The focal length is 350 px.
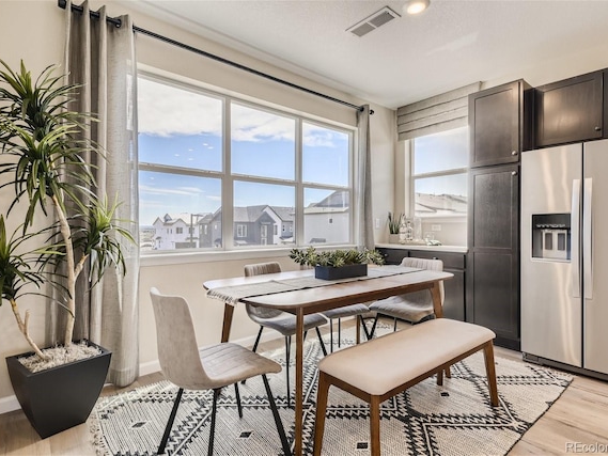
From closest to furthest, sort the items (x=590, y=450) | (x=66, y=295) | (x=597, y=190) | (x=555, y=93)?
(x=590, y=450) < (x=66, y=295) < (x=597, y=190) < (x=555, y=93)

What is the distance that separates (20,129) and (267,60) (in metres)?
2.26

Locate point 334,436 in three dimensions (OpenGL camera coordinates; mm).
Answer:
(163, -1110, -1897)

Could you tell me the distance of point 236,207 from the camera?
335 centimetres

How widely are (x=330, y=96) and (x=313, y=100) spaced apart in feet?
0.83

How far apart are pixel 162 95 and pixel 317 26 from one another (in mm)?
1372

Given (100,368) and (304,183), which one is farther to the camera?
(304,183)

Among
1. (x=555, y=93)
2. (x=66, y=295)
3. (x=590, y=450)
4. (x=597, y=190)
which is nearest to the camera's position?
(x=590, y=450)

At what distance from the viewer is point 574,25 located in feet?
9.41

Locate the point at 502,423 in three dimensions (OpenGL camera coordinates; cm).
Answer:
(113, -111, -206)

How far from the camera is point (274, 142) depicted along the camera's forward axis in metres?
3.69

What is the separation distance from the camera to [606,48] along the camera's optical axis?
10.5 feet

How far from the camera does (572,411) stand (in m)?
2.22

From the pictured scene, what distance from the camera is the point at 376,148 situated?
15.1 feet

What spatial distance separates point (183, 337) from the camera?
1484mm

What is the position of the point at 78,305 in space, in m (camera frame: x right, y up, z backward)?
(-1.45, -0.50, -2.23)

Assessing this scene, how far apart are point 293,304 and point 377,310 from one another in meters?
1.54

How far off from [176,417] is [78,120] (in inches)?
78.1

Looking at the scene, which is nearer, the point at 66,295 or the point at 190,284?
the point at 66,295

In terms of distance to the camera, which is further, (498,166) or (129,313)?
(498,166)

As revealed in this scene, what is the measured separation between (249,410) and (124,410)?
757 millimetres

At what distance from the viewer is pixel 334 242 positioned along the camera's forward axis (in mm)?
4293

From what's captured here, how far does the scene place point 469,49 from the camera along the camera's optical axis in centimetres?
324
